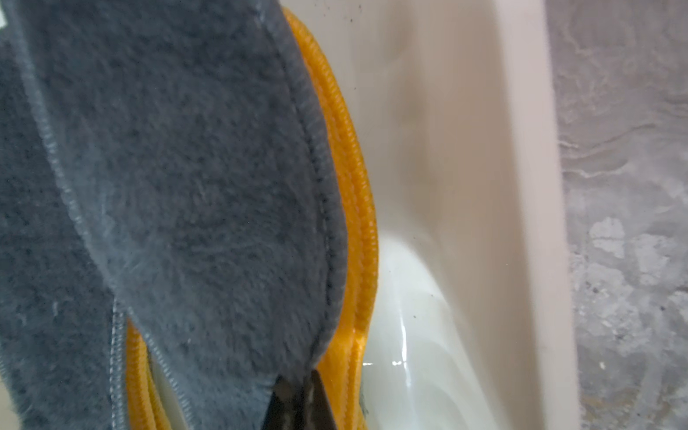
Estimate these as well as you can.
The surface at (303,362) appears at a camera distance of eight centimetres.
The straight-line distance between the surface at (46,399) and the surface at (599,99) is twenty-four centimetres.
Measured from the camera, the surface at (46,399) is nine centimetres away.
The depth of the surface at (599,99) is thirteen centimetres.
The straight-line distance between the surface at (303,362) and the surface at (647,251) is fifteen centimetres.
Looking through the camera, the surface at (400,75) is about thirteen centimetres away.
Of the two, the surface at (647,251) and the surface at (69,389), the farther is the surface at (647,251).
